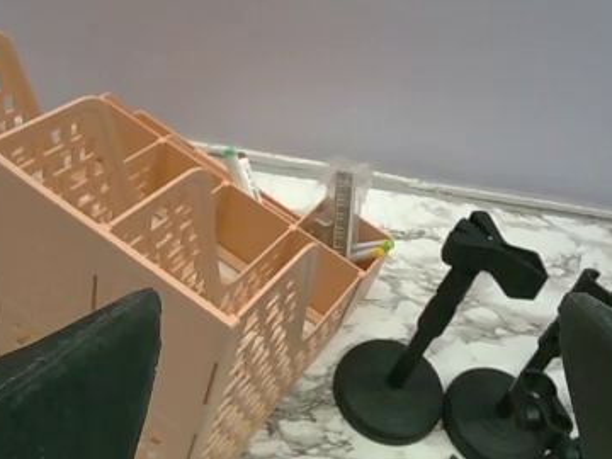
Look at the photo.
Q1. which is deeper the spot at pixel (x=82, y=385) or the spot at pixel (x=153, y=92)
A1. spot at pixel (x=153, y=92)

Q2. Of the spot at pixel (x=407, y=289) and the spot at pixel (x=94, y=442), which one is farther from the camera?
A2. spot at pixel (x=407, y=289)

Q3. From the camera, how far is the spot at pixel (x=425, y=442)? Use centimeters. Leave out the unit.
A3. 61.4

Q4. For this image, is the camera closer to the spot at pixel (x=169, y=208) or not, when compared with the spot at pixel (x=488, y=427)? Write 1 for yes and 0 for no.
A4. 1

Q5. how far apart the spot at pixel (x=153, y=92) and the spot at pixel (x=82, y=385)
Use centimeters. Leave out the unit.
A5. 69.8

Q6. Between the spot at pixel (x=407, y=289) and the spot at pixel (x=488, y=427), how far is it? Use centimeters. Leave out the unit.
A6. 18.3

